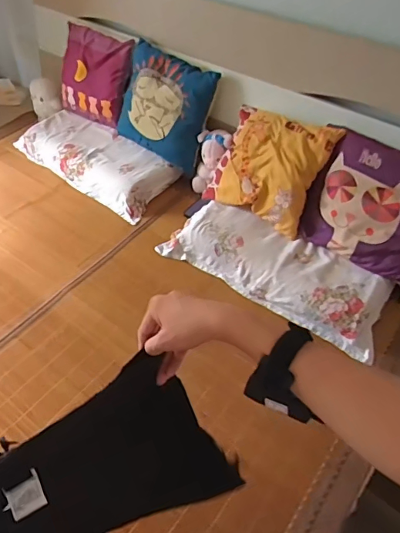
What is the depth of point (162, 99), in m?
1.59
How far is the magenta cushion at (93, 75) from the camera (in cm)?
177.8
